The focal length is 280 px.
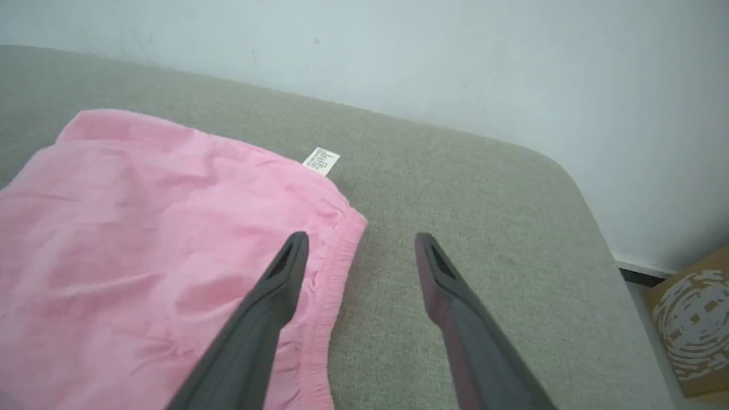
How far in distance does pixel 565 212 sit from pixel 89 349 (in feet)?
1.461

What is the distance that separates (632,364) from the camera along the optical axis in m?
0.208

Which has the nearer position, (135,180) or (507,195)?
(135,180)

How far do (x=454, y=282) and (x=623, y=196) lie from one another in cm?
68.0

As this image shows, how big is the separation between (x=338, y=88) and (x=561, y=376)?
54.3 centimetres

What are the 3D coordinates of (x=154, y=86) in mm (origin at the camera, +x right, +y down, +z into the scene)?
(-300, -170, 393)

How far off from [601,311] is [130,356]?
0.347 m

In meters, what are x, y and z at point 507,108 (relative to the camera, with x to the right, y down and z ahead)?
(0.263, -0.175, 0.505)

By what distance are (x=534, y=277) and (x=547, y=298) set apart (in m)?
0.021

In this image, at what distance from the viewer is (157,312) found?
163mm

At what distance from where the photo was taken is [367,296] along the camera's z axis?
8.45 inches

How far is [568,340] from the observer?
0.214 meters

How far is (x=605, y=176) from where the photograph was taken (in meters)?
0.530

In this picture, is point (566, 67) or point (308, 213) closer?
point (308, 213)

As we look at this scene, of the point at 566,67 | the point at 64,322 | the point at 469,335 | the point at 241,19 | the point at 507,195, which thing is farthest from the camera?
the point at 241,19

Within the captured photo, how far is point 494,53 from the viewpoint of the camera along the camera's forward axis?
445 millimetres

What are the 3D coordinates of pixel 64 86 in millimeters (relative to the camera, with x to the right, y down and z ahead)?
(-405, -160, 358)

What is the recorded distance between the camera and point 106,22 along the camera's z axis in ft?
1.871

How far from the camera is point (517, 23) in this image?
0.403m

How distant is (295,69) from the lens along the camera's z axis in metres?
0.549

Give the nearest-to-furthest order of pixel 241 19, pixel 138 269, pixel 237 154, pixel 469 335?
pixel 469 335 < pixel 138 269 < pixel 237 154 < pixel 241 19

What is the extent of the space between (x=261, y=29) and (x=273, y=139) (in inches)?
12.10

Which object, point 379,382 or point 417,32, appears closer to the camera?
point 379,382
